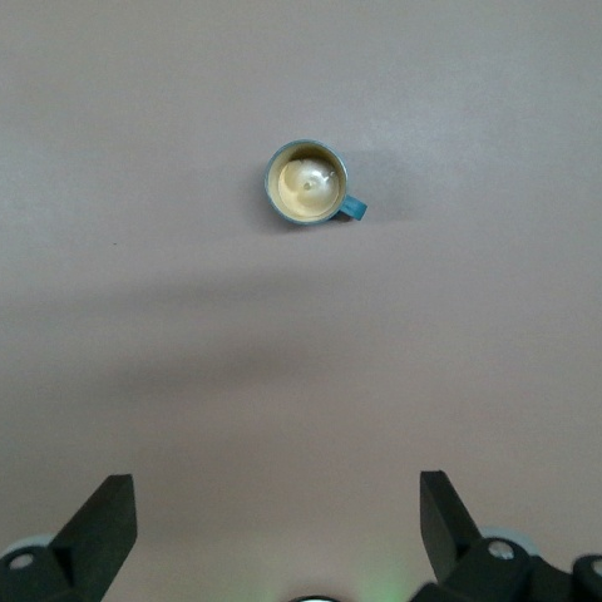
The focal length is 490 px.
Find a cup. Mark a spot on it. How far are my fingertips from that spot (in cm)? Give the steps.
Where the fingertips would meet: pixel (279, 479), depth: about 16.4 cm
Cup: pixel (306, 174), depth: about 56.3 cm
Forward = object depth - fingertip depth = 56.3 - 16.4 = 39.9 cm
Right of the fingertips: about 0.5 cm
Down from the fingertips: about -20.8 cm
Total distance = sqrt(forward^2 + right^2 + down^2) = sqrt(39.9^2 + 0.5^2 + (-20.8)^2) = 45.0 cm
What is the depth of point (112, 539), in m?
0.133
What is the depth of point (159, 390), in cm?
62.7
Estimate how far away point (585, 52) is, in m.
0.530
